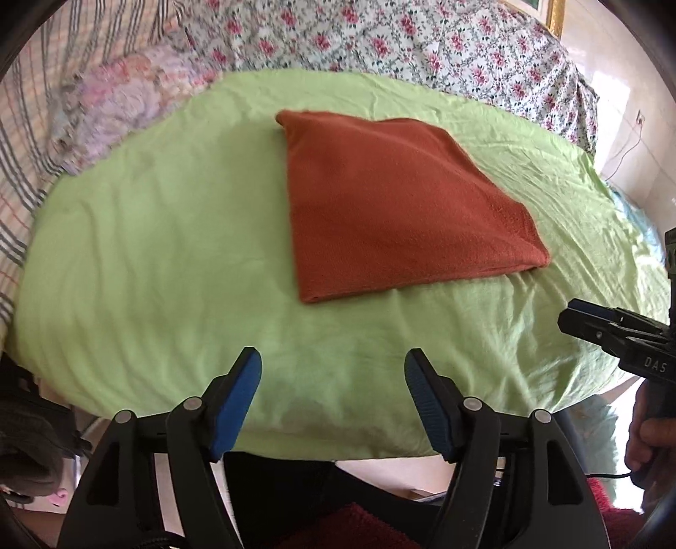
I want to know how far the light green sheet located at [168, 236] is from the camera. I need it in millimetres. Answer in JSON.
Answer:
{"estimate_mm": 193}
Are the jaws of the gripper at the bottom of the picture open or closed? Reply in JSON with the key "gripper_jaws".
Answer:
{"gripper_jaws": "open"}
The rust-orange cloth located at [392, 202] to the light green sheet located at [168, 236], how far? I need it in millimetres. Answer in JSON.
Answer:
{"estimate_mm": 193}
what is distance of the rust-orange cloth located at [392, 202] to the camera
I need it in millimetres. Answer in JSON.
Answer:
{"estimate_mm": 199}
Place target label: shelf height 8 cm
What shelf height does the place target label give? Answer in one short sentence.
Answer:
The label gives a shelf height of 8 cm.
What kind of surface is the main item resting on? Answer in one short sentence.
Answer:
It is resting on a soft surface that looks like a bed, covered with a wrinkled sheet.
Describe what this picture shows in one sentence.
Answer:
A rust-orange piece of fabric lies on a light green sheet, with patterned fabrics behind it, black and blue gripper jaws in front, and a hand holding a black device at the right.
